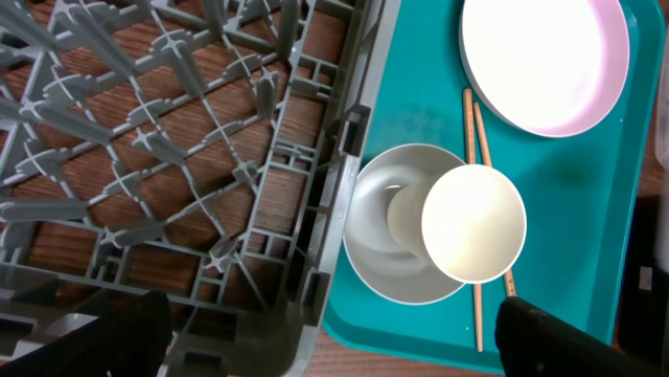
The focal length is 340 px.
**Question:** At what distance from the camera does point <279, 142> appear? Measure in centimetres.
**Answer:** 26.5 cm.

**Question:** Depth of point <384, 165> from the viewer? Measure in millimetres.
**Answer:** 277 mm.

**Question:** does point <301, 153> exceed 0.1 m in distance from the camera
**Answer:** Yep.

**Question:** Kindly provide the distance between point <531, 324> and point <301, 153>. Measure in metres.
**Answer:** 0.210 m.

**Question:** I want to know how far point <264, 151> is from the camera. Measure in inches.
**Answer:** 10.8 in.

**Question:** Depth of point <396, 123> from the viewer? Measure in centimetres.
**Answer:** 30.2 cm.

